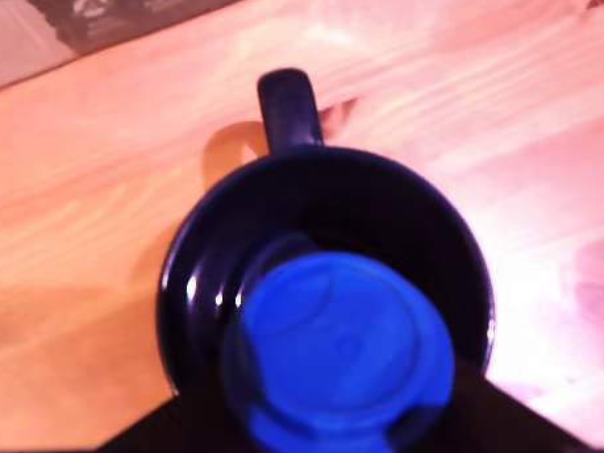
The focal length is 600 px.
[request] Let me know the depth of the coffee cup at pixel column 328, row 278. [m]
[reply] 0.090
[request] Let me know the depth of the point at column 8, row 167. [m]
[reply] 0.250
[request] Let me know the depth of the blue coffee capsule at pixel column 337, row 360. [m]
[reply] 0.082
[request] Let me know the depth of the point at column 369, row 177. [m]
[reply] 0.180
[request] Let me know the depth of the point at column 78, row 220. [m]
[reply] 0.247
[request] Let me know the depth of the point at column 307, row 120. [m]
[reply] 0.190
